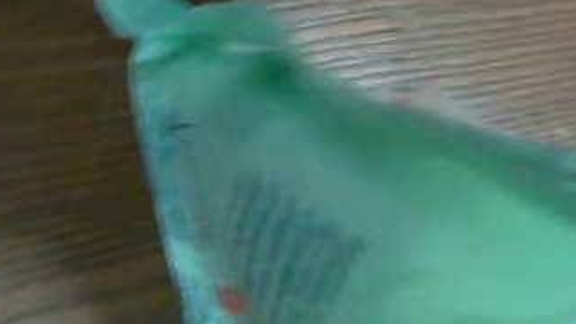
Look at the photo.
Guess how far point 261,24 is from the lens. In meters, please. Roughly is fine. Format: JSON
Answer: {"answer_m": 0.10}
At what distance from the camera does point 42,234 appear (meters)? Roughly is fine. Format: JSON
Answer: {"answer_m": 0.10}
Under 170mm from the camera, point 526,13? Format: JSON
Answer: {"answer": true}
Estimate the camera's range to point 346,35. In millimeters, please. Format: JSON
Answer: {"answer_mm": 112}
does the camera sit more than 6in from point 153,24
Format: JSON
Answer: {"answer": false}
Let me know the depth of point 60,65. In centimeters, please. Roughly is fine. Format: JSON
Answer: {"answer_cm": 9}
